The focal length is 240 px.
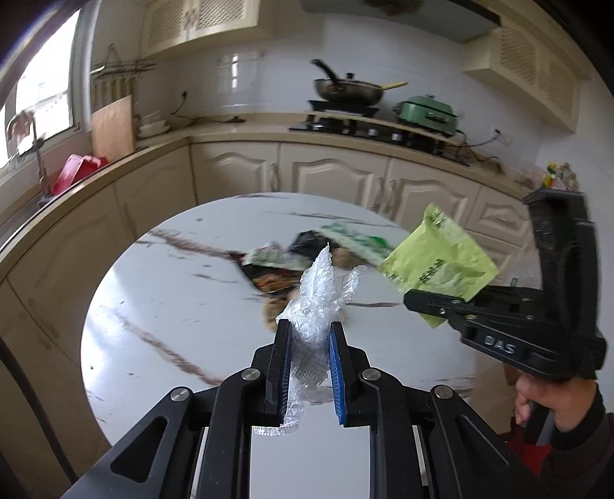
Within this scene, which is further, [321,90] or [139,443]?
[321,90]

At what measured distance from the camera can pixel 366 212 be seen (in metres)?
0.51

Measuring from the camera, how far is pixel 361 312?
11.69 inches

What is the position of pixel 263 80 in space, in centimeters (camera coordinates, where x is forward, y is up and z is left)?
(107.2, 110.8, 26.0)

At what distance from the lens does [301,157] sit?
83.8cm

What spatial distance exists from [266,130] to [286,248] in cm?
69.2

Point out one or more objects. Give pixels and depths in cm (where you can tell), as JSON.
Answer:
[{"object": "round white marble table", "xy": [154, 307], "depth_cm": 27.8}, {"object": "pan", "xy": [345, 90], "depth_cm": 75.2}, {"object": "crumpled clear plastic bag", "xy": [321, 295]}, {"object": "green pot", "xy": [428, 111], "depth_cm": 70.0}]

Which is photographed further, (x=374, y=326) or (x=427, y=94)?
(x=427, y=94)

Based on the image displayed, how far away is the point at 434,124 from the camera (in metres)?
0.73

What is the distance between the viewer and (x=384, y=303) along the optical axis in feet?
1.01

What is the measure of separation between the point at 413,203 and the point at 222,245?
2.540ft

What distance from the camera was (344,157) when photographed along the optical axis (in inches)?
31.93

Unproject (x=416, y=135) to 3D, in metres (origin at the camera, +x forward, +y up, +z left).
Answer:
(0.844, 0.575, -0.460)

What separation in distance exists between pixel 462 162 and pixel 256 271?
96.0 cm

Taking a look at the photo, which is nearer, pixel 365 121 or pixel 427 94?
pixel 365 121

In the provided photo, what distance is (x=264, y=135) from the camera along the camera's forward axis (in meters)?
0.80

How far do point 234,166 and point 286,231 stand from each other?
642 millimetres

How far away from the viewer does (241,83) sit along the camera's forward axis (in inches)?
42.84
